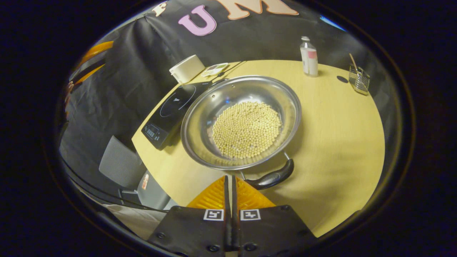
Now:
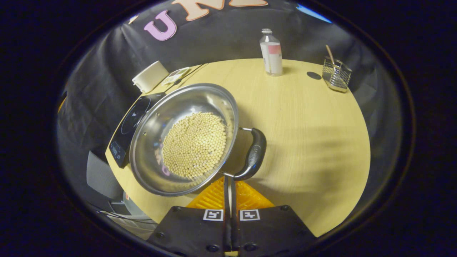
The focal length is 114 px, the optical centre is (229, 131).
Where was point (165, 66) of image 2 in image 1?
[201, 60]
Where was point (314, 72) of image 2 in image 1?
[342, 76]
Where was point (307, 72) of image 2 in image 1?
[337, 76]
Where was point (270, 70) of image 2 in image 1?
[308, 71]
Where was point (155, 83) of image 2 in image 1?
[193, 75]
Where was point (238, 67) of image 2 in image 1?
[278, 67]
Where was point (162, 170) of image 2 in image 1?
[215, 150]
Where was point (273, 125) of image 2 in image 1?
[317, 116]
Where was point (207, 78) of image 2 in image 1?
[250, 74]
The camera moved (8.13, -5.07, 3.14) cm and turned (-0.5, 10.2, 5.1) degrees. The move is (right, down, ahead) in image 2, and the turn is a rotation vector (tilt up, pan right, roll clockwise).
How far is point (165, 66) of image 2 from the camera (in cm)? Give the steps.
Same point in image 1: (201, 60)
Lens distortion: too large to triangulate
Depth by eye ≈ 57.1 cm
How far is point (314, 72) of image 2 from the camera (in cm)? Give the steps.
Same point in image 1: (342, 76)
Lens distortion: too large to triangulate
Depth by eye ≈ 29.6 cm
